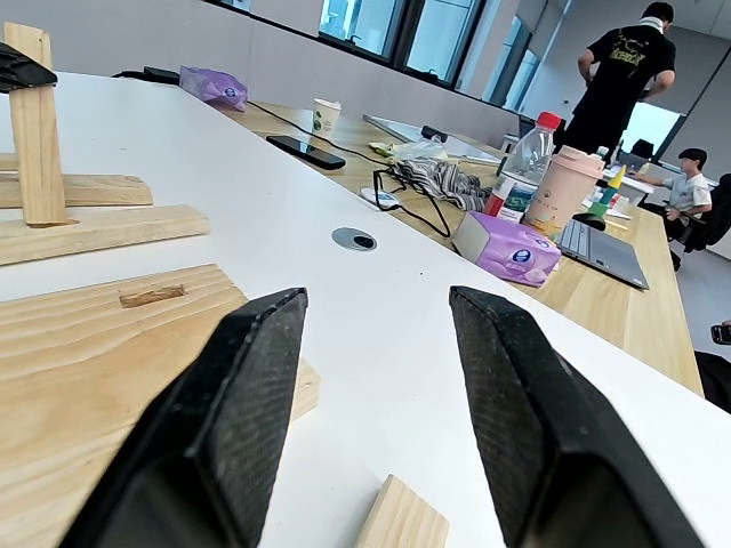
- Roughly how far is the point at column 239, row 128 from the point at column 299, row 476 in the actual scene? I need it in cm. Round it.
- Around 77 cm.
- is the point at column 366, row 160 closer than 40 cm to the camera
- no
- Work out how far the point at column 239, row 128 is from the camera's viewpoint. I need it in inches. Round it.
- It's about 30 in away.
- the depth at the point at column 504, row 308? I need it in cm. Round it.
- 8 cm.
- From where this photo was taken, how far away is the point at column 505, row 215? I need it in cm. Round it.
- That's 59 cm.
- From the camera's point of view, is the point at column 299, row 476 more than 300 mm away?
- no
